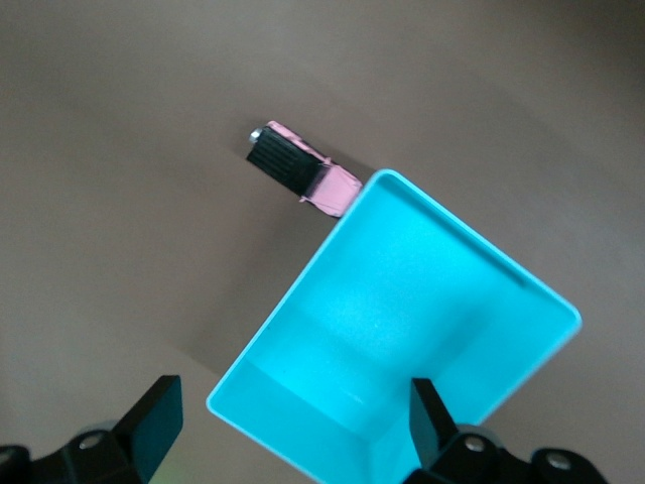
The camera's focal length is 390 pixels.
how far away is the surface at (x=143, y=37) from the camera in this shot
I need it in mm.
419 mm
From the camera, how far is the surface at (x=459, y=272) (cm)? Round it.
45 cm
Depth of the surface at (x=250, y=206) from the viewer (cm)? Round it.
45 cm
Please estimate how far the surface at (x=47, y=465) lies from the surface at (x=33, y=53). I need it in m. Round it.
0.50 m
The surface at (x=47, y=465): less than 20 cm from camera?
yes
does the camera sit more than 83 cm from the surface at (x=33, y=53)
no
